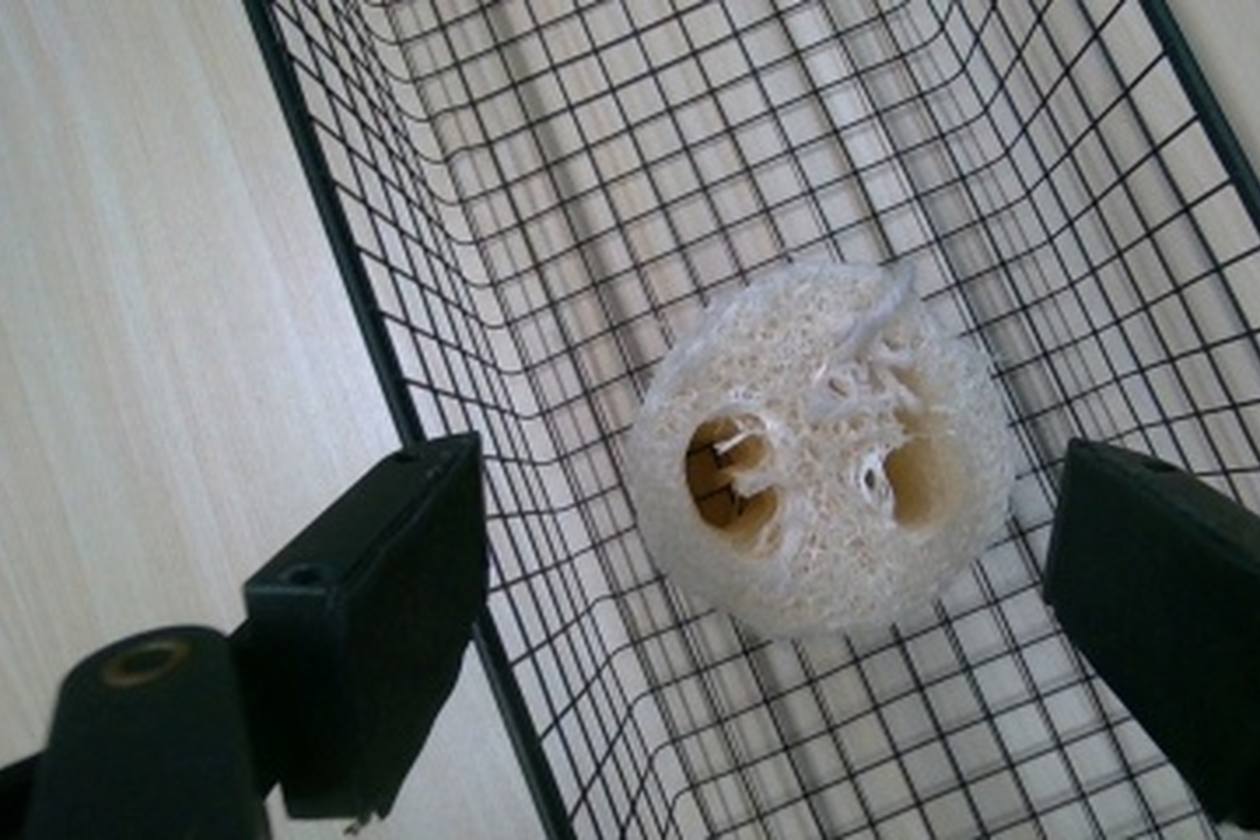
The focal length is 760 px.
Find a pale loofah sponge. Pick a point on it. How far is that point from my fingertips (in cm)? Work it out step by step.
Where the fingertips would meet: pixel (751, 463), depth ~ 11.2 cm
Pale loofah sponge: pixel (820, 477), depth ~ 12.2 cm
Ahead = object depth - fingertip depth = 12.2 - 11.2 = 1.0 cm
Right of the fingertips ~ 1.2 cm
Down from the fingertips ~ 0.3 cm
Total distance = sqrt(ahead**2 + right**2 + down**2) = sqrt(1.0**2 + 1.2**2 + 0.3**2) = 1.6 cm
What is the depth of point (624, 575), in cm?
20.3
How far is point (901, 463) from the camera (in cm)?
12.6
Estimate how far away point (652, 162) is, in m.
0.212
